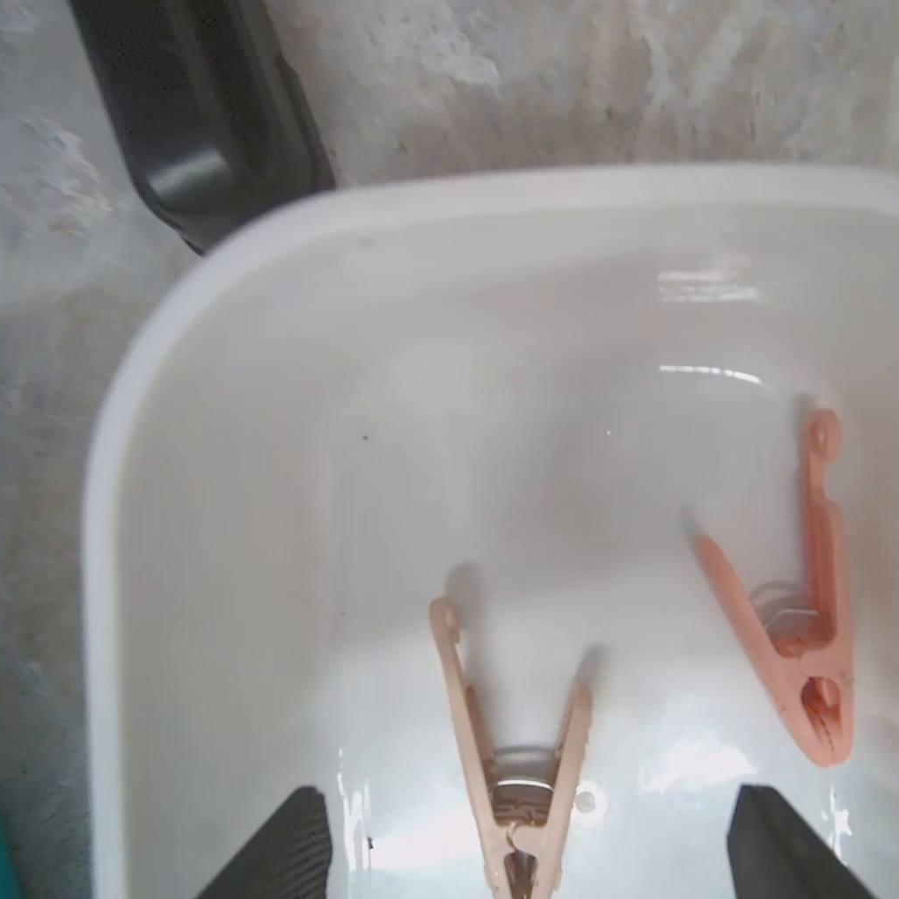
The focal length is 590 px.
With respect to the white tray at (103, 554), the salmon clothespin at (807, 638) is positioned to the right in the frame.
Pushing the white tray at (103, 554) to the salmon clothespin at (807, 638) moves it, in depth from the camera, farther
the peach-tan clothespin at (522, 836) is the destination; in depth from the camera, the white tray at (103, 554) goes farther
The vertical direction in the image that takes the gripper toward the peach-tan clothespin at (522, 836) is down.
